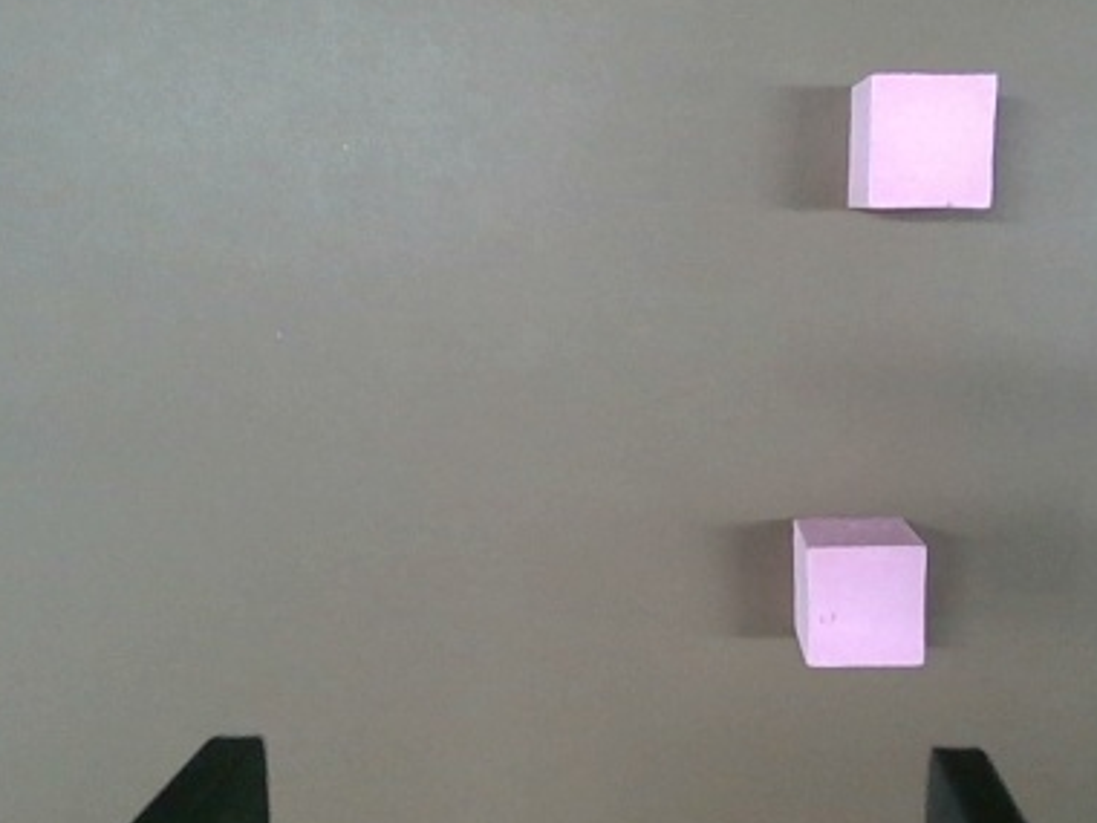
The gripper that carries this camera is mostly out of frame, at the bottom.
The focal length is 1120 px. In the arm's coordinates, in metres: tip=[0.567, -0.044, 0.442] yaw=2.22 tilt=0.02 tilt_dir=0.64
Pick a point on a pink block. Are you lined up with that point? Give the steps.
Pink block: pixel (855, 564)
Going straight down, the gripper lands at: (652, 410)
Offset right in the picture ≈ 0.101 m
Offset up in the picture ≈ -0.073 m
Picture right, in the arm's axes = (cos(yaw), sin(yaw)) = (cos(2.22), sin(2.22)) = (-0.605, 0.797)
Picture up, in the arm's axes = (-sin(yaw), cos(yaw)) = (-0.797, -0.605)
Move = offset right × picture right + offset up × picture up = 0.101 × (-0.605, 0.797) + (-0.073) × (-0.797, -0.605) = (-0.003, 0.125) m
Goal = tip + move = (0.567, -0.044) + (-0.003, 0.125) = (0.564, 0.081) m
Distance to move = √((-0.003)² + 0.125²) = 0.125 m
Lined up (within 0.02 m)? 0.125 ≥ 0.02, so no
